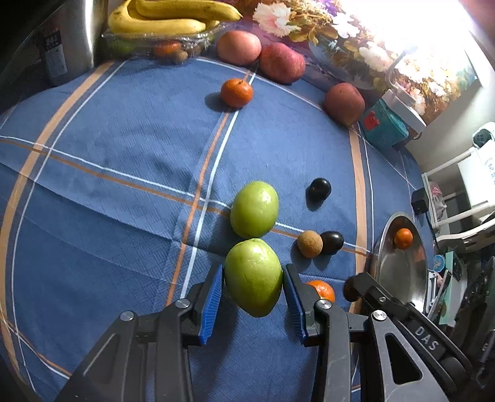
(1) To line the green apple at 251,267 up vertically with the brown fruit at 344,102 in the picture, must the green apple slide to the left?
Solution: No
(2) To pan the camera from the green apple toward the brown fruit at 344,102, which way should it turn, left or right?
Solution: Right
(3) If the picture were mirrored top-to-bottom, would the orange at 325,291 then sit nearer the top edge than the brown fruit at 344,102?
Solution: Yes
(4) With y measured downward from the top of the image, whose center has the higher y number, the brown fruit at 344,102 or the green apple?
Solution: The green apple
